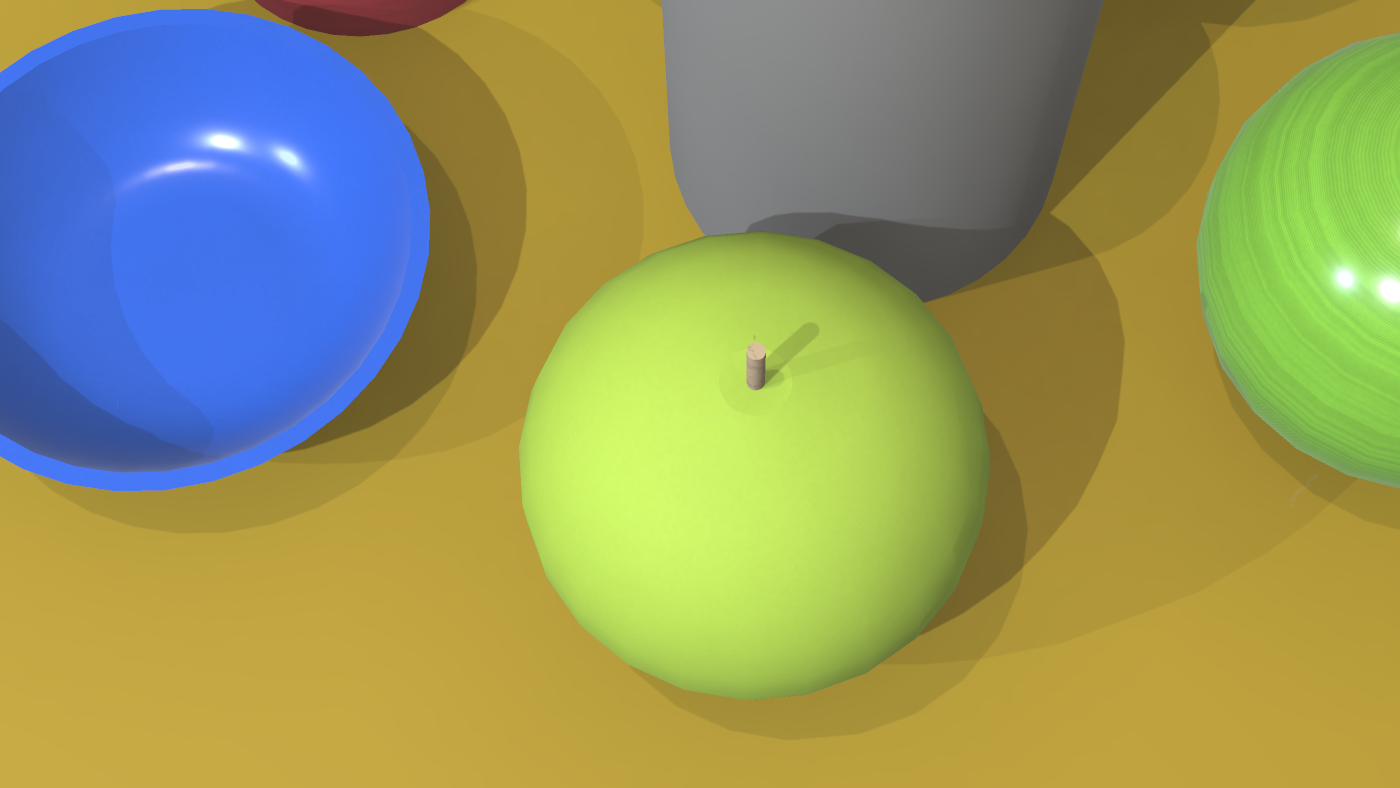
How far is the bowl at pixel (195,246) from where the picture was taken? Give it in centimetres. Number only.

36.8

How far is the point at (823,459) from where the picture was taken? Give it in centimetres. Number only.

29.1

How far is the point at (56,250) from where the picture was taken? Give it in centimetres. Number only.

36.8

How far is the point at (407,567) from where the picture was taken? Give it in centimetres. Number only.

35.0

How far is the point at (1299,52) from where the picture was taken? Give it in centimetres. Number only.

38.4

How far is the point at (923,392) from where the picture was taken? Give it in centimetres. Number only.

30.0

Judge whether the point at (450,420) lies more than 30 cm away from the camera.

Yep.

